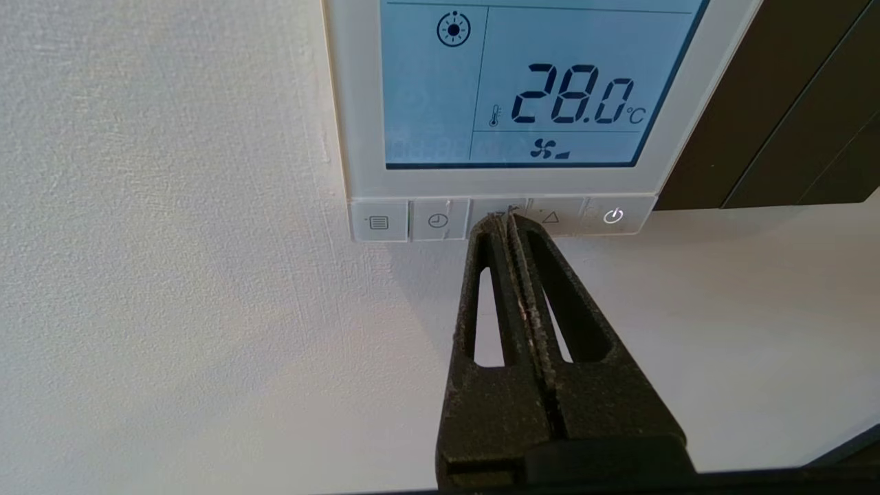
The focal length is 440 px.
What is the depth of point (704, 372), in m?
0.243
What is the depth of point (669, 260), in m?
0.172
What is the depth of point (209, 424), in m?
0.214
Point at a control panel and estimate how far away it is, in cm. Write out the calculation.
Location: (509, 181)
Endpoints: (337, 121), (697, 121)
Span in the image = 697 − 337 = 360 px
True span ≈ 8.4 cm
Depth = focal length × true span ÷ span in the image = 440 × 8.4 ÷ 360 = 10.3 cm
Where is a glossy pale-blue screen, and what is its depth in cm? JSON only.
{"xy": [522, 83], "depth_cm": 9.3}
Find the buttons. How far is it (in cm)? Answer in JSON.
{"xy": [438, 221], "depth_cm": 11.9}
